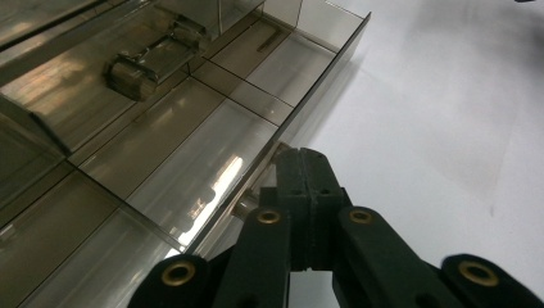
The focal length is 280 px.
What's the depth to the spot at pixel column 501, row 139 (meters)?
0.167 m.
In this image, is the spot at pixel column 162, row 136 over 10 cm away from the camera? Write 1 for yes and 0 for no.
1
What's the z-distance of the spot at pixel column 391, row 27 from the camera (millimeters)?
212 mm.
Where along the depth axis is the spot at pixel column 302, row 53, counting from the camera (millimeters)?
179 mm.
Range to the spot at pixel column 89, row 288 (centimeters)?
9.6 cm.
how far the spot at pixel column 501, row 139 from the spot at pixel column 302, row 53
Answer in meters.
0.132 m.
